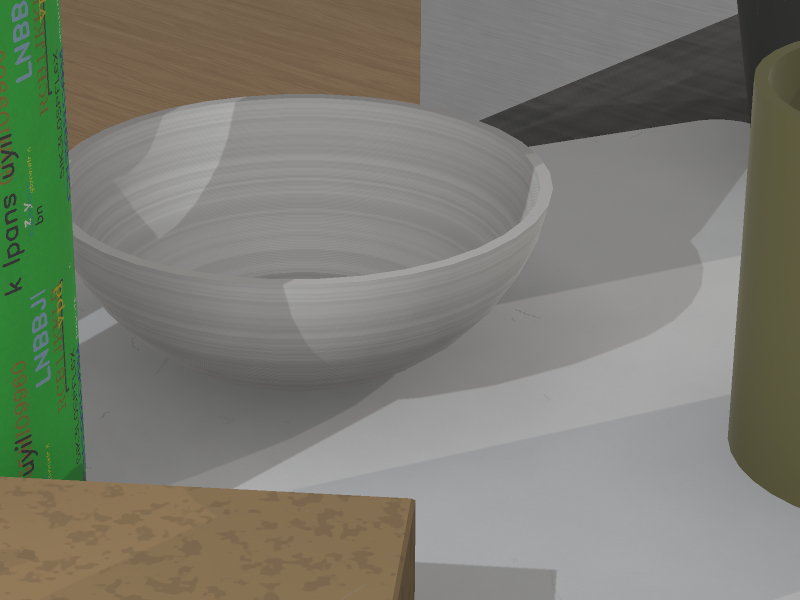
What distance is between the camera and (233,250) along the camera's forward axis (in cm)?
60.7

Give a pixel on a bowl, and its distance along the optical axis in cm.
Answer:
(303, 222), 61.4 cm

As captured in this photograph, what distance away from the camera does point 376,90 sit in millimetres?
3364

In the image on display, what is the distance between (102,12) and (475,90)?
148.9 cm

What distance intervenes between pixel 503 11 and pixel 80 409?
1.806 meters

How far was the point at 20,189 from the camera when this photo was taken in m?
0.441

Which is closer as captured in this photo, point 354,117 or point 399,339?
point 399,339

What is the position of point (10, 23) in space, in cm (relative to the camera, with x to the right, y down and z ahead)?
(-7.0, -5.0, 42.7)

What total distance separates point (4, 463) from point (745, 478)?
0.541ft

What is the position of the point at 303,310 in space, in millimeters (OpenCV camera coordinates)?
(-21, 2, 513)

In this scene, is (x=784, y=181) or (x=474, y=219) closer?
(x=784, y=181)

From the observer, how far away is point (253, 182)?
0.614 m

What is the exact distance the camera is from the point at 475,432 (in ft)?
1.769

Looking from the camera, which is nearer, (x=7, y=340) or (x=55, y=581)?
(x=55, y=581)

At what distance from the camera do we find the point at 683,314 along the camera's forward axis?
1.959 feet

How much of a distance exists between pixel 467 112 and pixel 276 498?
1897 mm

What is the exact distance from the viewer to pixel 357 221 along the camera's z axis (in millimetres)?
612

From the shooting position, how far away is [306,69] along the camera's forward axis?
11.297 ft
